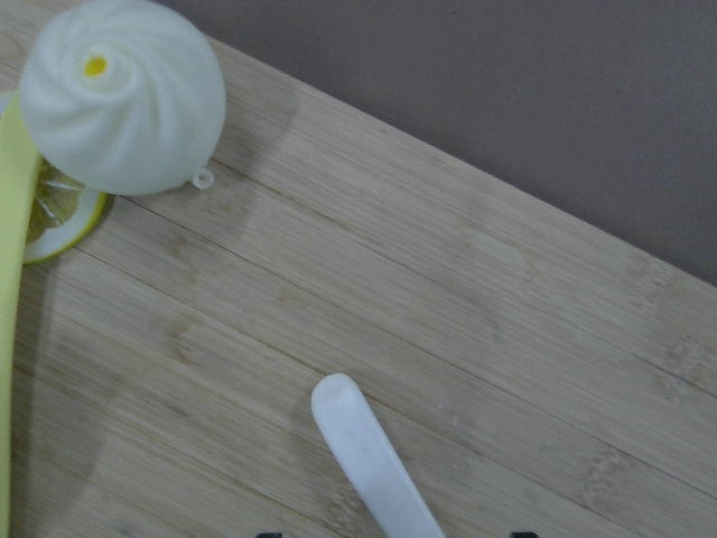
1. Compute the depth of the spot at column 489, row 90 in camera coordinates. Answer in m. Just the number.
0.193
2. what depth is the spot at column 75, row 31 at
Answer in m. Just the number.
0.142
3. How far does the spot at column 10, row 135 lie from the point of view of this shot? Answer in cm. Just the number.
17.0
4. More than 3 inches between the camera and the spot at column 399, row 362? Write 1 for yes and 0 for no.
1
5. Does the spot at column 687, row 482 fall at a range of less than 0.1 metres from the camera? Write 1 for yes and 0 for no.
0
